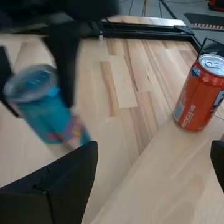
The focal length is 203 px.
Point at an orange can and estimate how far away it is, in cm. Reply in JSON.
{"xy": [202, 92], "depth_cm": 29.2}
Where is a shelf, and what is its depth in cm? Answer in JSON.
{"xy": [190, 180], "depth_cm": 29.5}
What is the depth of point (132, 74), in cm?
52.7
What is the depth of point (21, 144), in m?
0.340
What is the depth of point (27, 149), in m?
0.336
